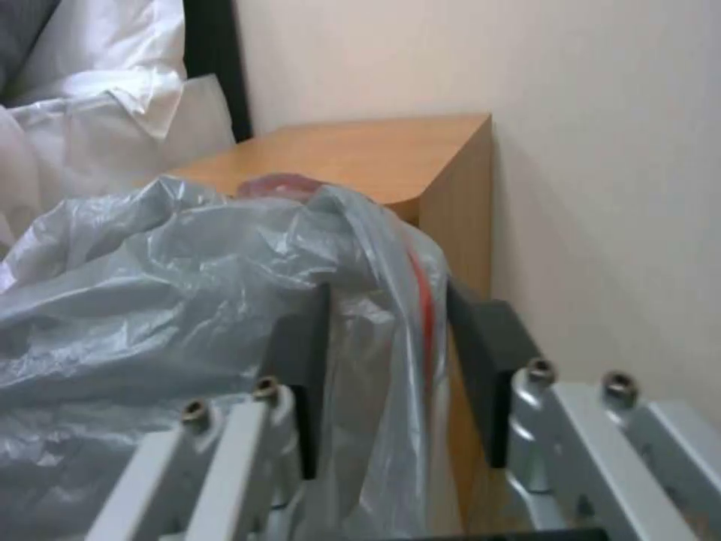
Operator: please estimate depth for the spot at <508, 150>
[cm] No need to be exact.
Robot: 56 centimeters.
Operator: So how far away from us is the spot at <666, 159> in this picture? [cm] No need to be exact.
Robot: 47 centimeters.
Operator: Tell me how far into the scene the spot at <176, 50> sits, measured from the camera. [cm] No need to be exact.
Robot: 61 centimeters.
Operator: What's the range from the camera to the spot at <643, 330>? [cm] No need to be exact.
Robot: 55 centimeters.
Operator: Camera-to-spot at <502, 116> range? [cm] No need to be exact.
Robot: 54 centimeters.
